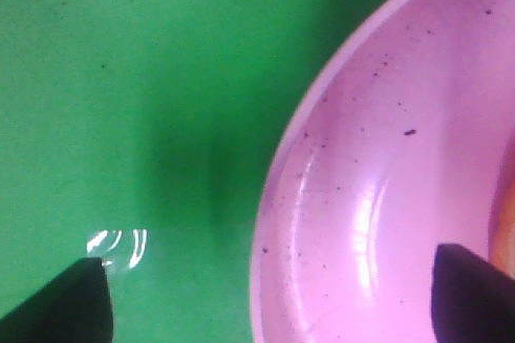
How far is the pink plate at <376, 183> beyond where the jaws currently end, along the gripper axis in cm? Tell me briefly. 5.2 cm more.
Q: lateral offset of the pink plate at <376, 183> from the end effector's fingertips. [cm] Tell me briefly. 3.8 cm right.
